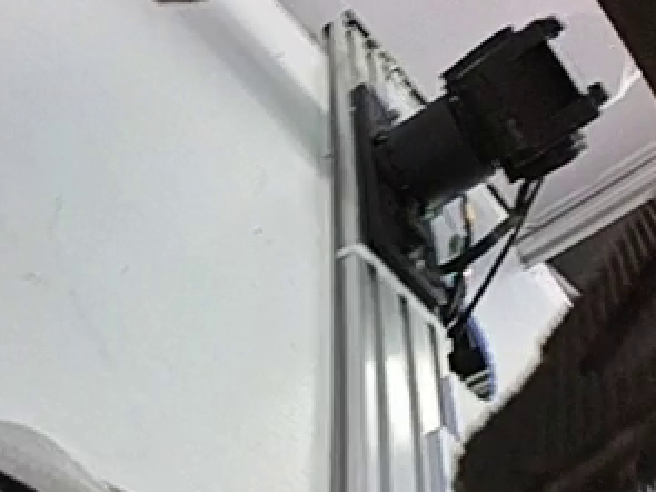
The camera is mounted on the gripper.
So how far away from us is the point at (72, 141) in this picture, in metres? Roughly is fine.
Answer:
The camera is 0.27m from the point at (72, 141).
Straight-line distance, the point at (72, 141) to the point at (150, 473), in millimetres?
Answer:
Somewhere around 126mm.
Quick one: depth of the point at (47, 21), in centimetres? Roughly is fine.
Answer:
The point at (47, 21) sits about 29cm away.
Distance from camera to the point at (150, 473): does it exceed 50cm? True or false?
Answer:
False
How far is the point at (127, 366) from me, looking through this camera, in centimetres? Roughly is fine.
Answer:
23cm from the camera.
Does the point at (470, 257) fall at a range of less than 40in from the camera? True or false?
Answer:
True
